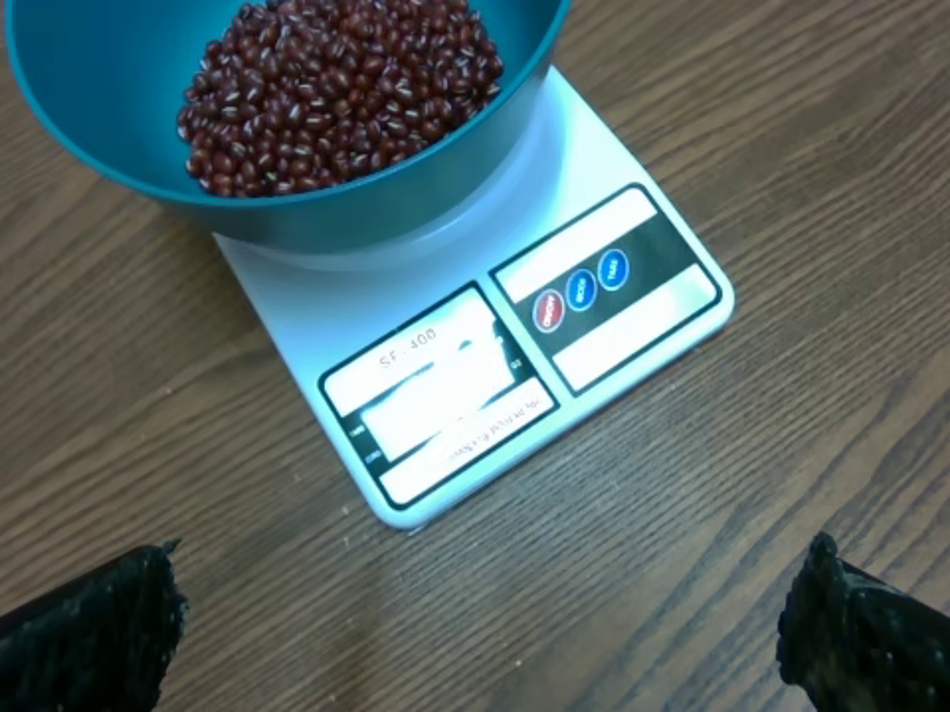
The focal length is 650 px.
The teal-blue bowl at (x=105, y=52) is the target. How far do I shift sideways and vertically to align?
Left by 0.129 metres, up by 0.071 metres

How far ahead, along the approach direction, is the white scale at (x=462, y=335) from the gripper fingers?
0.141 metres

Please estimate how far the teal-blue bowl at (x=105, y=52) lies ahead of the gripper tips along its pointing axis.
0.165 metres

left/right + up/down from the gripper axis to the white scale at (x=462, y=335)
Left by 0.011 metres, down by 0.022 metres

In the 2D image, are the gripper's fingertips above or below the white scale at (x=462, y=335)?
Below

